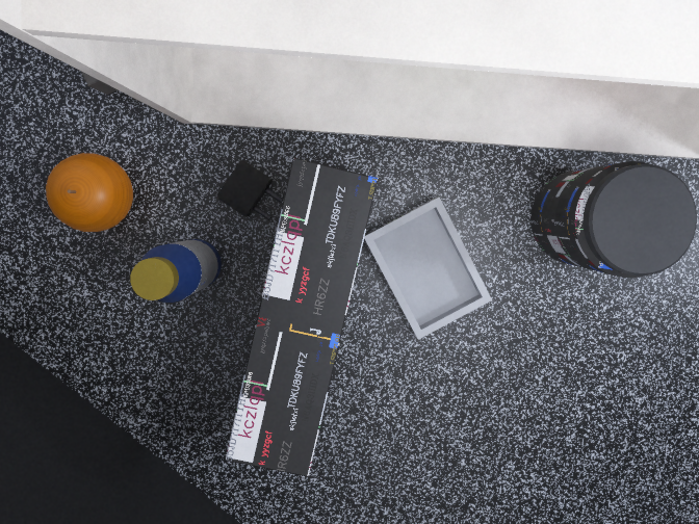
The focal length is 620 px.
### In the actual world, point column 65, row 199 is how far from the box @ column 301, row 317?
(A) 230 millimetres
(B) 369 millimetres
A

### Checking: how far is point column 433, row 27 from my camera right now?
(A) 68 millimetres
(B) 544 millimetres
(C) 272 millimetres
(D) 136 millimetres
C

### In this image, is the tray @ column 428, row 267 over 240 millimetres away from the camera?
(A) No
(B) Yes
B

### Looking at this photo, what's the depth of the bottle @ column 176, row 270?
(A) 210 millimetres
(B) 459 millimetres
B

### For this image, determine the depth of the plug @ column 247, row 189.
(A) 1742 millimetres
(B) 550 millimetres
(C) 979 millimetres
B

